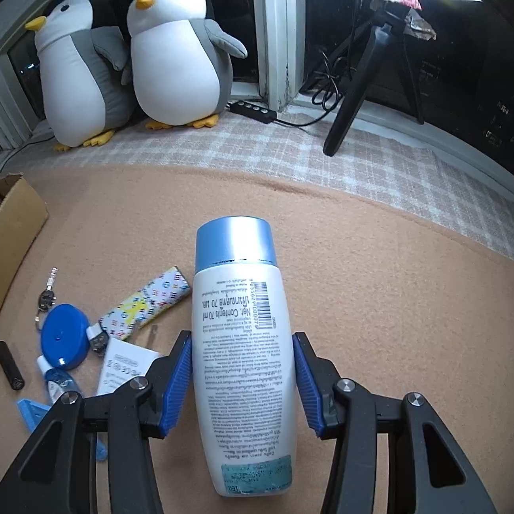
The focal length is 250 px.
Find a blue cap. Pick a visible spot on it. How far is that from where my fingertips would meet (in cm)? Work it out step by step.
Where the fingertips would meet: at (243, 342), depth ≈ 12.9 cm
Blue cap: at (235, 241), depth ≈ 11.3 cm
Ahead = object depth - fingertip depth = 11.3 - 12.9 = -1.6 cm
Right of the fingertips ≈ -0.4 cm
Down from the fingertips ≈ -5.2 cm
Distance = √(ahead² + right² + down²) = √((-1.6)² + (-0.4)² + (-5.2)²) = 5.5 cm
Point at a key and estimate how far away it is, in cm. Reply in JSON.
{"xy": [48, 297], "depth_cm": 16.7}
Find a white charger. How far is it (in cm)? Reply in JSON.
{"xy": [123, 365], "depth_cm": 12.0}
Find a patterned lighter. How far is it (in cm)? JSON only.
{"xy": [146, 302], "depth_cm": 15.0}
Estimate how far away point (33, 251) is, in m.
0.198
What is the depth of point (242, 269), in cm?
10.7
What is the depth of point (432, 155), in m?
0.227
